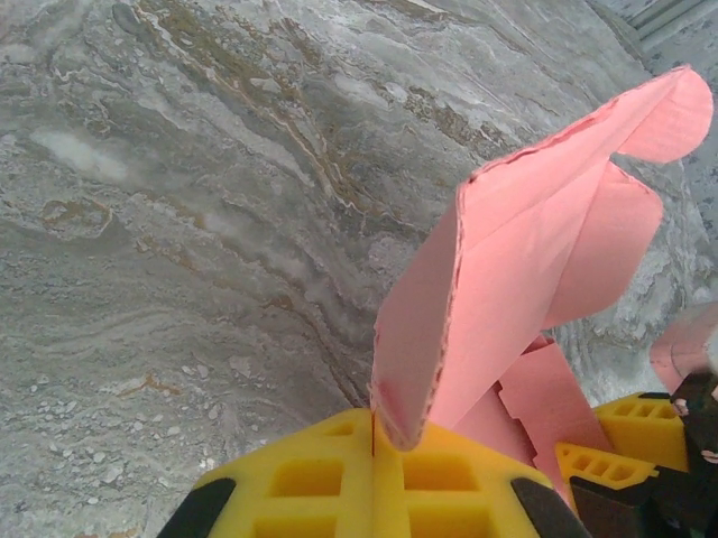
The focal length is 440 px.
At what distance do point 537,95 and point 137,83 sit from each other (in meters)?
0.334

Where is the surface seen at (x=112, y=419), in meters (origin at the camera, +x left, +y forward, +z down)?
(0.089, 0.154, 0.053)

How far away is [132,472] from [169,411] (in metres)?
0.023

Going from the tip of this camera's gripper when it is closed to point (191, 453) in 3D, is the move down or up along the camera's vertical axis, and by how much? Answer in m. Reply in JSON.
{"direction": "down", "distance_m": 0.035}

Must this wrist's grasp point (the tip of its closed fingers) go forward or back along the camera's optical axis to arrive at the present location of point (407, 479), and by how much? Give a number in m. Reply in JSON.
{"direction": "back", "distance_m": 0.022}

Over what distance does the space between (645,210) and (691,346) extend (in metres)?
0.054

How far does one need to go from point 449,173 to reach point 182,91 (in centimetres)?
17.0

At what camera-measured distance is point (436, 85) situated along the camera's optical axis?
1.022ft

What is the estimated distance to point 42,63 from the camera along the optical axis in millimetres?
170

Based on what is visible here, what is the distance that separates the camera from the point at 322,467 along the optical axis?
0.070 metres

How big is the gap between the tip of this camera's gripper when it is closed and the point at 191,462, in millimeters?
105

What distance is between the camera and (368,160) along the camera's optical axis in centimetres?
25.6

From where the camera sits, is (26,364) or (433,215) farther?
(433,215)

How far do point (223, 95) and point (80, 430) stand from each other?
6.14 inches

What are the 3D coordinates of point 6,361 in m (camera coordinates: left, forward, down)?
(0.117, 0.142, 0.030)

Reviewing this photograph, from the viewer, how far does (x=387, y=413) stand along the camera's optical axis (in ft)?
0.250

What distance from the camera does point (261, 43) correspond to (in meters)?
0.233

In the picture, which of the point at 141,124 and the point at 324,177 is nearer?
the point at 141,124

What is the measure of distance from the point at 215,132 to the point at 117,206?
0.191 feet

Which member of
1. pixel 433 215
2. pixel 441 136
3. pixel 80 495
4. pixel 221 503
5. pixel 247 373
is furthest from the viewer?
pixel 441 136

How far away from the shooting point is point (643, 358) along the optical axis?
38.2 cm

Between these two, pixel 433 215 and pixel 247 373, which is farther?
pixel 433 215

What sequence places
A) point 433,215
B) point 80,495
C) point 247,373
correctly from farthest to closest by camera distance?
point 433,215
point 247,373
point 80,495

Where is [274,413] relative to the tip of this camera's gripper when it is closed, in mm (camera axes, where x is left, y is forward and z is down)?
(40, 95, 26)

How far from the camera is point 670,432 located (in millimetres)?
197

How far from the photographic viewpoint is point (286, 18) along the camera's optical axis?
0.248m

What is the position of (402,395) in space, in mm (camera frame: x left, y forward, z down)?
(-6, 73, 21)
